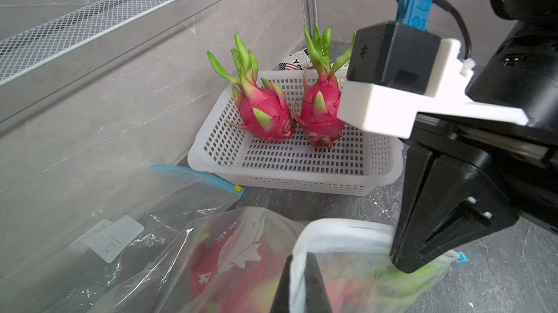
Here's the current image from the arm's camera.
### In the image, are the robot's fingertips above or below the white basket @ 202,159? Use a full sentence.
The robot's fingertips appear below the white basket @ 202,159 in the image.

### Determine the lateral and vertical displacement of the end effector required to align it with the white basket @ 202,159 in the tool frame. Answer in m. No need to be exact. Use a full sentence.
To line the gripper up with the white basket @ 202,159 in its own frame, it should move 0.17 metres left and 0.11 metres down.

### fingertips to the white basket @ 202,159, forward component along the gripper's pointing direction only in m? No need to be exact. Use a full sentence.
To be level with the white basket @ 202,159, the gripper must still advance 0.28 metres.

